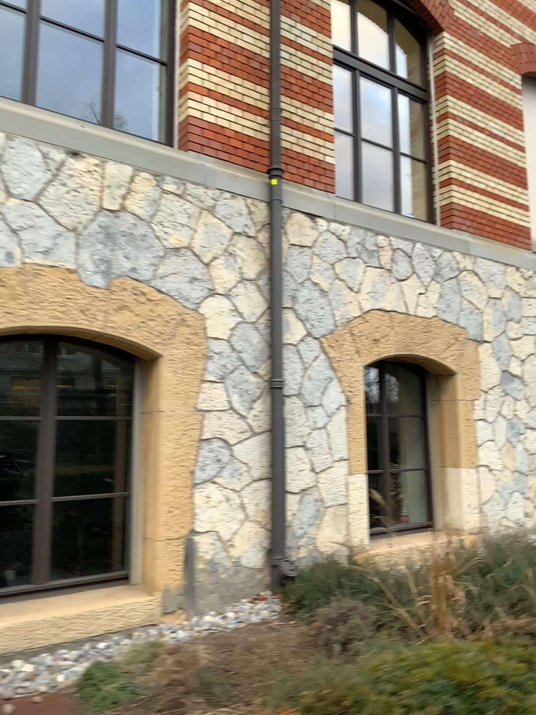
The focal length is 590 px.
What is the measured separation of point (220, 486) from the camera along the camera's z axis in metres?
4.39

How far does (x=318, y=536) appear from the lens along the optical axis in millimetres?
4906

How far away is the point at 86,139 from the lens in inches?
161

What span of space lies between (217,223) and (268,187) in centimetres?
59

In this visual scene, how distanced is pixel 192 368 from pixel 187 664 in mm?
1927

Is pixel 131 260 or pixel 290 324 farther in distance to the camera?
pixel 290 324

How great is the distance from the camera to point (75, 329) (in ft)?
12.7

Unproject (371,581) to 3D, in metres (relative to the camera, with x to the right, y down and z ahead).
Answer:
(0.67, 1.49, 3.83)

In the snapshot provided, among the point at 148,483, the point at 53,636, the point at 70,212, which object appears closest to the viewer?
the point at 53,636

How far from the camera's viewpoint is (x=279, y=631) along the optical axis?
12.4ft

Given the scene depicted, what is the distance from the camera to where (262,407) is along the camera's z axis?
4.66 meters

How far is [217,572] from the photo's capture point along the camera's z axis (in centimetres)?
429

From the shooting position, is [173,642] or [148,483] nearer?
[173,642]

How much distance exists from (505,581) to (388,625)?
0.78 meters

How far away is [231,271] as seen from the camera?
15.3ft

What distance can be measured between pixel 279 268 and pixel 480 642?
3621mm

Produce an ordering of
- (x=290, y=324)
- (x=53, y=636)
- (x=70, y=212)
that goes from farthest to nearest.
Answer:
(x=290, y=324) > (x=70, y=212) > (x=53, y=636)

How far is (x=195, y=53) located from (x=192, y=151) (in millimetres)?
831

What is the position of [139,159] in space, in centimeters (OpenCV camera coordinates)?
(-93, -138, 432)

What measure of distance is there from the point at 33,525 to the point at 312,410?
230 cm

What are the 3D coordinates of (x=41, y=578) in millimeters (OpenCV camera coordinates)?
(-1492, 1514, 3938)

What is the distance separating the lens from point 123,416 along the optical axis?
14.3ft

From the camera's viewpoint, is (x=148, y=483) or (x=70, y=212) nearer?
(x=70, y=212)
